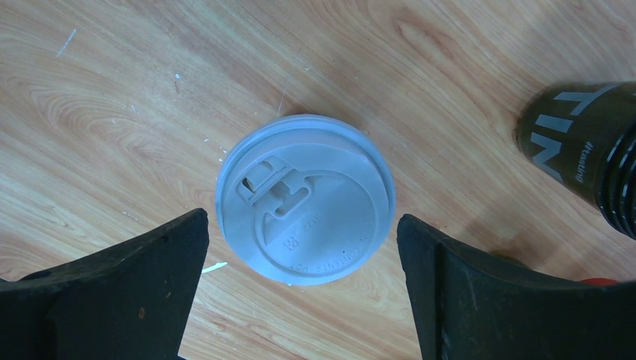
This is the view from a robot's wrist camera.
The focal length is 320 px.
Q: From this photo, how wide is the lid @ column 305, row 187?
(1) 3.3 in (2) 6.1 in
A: 1
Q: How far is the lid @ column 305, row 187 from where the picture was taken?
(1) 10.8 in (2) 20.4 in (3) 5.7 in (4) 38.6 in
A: 3
